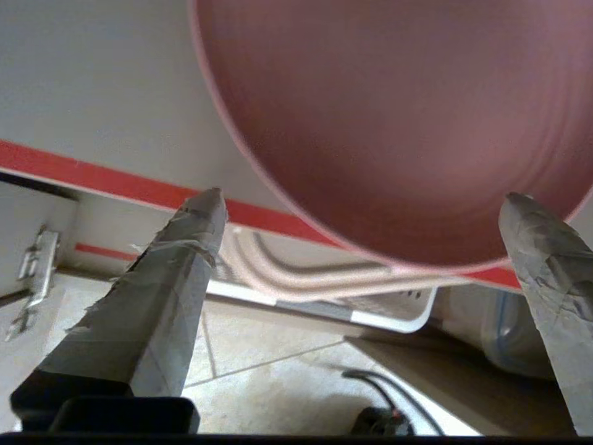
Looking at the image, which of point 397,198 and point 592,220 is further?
point 592,220

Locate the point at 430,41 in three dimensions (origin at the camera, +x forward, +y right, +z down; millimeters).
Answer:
(181, 62, -84)

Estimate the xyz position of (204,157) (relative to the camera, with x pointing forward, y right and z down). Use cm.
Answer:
(15.6, -3.4, -2.5)

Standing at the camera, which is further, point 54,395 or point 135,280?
point 135,280

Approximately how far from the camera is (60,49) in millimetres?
144

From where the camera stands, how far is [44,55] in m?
0.143

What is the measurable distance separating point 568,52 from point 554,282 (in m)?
0.160

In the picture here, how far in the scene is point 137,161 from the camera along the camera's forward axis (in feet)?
0.493

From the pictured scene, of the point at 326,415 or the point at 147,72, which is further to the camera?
the point at 326,415

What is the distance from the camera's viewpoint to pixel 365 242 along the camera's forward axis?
14.4 cm

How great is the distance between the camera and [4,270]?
36.6 centimetres

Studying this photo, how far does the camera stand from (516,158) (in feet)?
0.609

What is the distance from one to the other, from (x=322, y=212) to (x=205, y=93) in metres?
0.064

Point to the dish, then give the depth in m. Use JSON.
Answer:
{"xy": [416, 123], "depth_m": 0.179}

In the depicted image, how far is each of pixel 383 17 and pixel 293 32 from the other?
0.044 meters

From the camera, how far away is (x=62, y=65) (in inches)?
5.69

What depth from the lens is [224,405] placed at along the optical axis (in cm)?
64.0

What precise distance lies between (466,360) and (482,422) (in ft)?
0.657
